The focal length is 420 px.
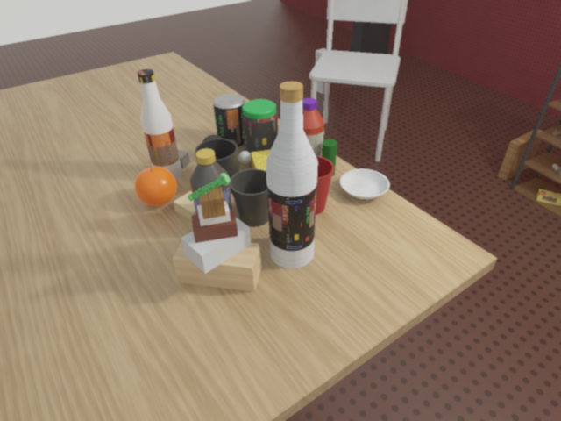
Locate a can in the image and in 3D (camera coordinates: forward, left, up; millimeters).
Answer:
(229, 117), at (952, 118, 212)

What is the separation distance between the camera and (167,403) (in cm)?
52.2

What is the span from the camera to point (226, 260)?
2.096 ft

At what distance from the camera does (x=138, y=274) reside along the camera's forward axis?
2.274 feet

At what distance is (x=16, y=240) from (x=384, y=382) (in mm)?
1109

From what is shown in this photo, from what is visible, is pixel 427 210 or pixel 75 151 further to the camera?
pixel 427 210

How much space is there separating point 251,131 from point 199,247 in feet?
1.27

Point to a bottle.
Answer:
(291, 185)

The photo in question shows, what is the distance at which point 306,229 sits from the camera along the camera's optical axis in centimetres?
65.1

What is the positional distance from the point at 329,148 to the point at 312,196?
0.874 ft

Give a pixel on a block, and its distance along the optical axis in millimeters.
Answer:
(216, 248), 609 millimeters

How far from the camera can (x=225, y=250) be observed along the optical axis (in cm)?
62.7

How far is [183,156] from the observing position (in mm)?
929

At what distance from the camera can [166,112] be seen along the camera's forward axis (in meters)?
0.82

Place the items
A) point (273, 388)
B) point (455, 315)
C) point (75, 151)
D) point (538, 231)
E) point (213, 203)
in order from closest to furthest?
point (273, 388) → point (213, 203) → point (75, 151) → point (455, 315) → point (538, 231)

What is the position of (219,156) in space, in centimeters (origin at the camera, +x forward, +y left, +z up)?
(89.2, 13.1, 11.6)

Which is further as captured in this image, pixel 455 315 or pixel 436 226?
pixel 455 315

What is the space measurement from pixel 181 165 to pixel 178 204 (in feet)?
0.54

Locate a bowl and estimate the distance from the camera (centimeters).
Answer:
[364,183], 87.5 centimeters

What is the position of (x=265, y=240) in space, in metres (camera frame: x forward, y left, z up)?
(0.750, 0.028, -0.055)

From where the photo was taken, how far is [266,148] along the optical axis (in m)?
0.94
